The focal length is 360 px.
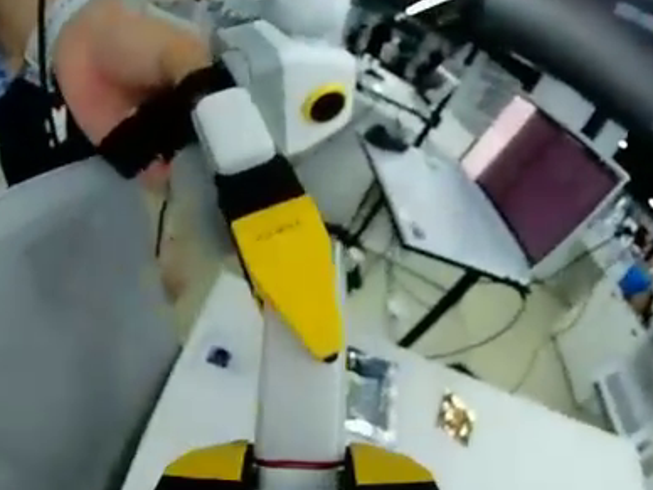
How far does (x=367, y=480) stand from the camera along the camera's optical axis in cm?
7.7

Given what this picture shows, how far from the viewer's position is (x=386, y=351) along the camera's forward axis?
44.5cm

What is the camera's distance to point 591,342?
1966mm

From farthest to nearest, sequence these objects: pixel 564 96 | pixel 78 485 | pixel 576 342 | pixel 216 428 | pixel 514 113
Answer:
pixel 564 96
pixel 576 342
pixel 514 113
pixel 216 428
pixel 78 485

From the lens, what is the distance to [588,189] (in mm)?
433

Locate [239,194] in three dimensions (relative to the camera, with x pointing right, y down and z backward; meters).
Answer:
(-0.028, -0.017, -0.112)

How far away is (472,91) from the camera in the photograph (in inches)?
146.08

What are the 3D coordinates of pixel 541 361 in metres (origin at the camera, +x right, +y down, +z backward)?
(1.541, 0.772, -2.103)

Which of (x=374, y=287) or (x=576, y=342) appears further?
(x=576, y=342)

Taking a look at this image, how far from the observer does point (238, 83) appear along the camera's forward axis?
0.15m

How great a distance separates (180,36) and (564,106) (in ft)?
14.50

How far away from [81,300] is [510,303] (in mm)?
2806

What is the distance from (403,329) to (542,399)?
115.2cm

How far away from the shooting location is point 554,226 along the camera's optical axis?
476 mm

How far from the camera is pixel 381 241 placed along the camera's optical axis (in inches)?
79.11

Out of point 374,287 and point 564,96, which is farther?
point 564,96

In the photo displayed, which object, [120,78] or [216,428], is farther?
[216,428]

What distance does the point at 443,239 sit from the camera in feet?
1.57

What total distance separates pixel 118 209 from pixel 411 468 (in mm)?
234

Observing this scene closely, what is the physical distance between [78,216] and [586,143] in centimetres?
65.1

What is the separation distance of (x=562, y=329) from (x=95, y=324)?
2.98m

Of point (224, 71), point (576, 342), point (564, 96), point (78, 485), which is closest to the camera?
point (224, 71)

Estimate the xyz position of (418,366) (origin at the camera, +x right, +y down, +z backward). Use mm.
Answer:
(126, 161, -452)
